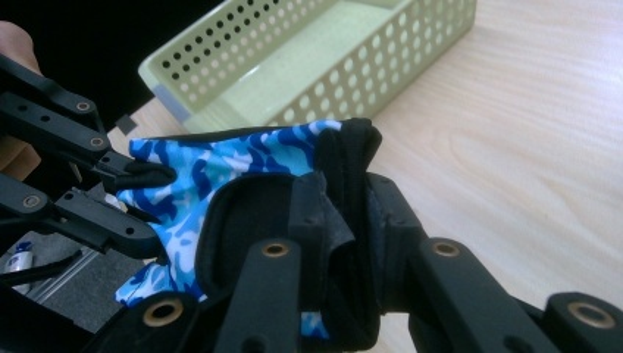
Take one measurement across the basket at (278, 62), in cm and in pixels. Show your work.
True size ≈ 30.5 cm
Opposite edges: (140, 72), (450, 46)
Apparent size = √((450 − 140)² + (72 − 46)²) = 311 px
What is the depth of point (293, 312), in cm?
5.1
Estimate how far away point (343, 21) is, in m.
0.403
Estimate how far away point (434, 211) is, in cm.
22.5
